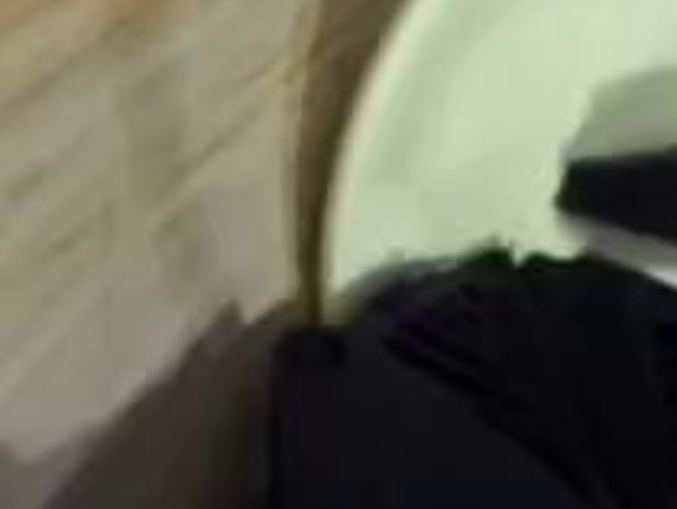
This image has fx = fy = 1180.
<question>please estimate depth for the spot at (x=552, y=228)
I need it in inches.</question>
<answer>8.4 inches</answer>
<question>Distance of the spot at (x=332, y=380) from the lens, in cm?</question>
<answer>15.6 centimetres</answer>
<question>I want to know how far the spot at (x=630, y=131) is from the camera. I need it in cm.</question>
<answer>21.8 centimetres</answer>
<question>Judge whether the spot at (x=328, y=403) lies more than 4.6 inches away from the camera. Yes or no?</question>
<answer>yes</answer>
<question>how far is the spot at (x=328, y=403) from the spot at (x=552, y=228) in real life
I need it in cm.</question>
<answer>7.8 centimetres</answer>
